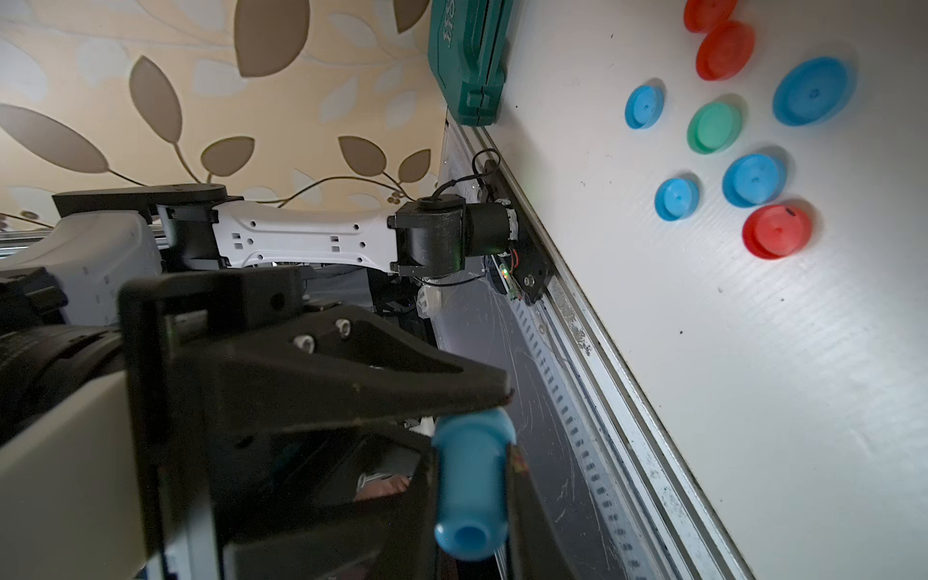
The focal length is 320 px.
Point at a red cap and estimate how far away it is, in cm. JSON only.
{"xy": [778, 226], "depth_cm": 16.2}
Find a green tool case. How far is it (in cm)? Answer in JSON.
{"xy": [469, 22], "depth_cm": 36.2}
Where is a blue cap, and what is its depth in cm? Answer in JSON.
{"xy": [755, 176], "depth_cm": 16.8}
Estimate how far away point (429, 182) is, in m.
0.692
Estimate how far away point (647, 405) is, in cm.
25.3
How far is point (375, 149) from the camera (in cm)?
60.9
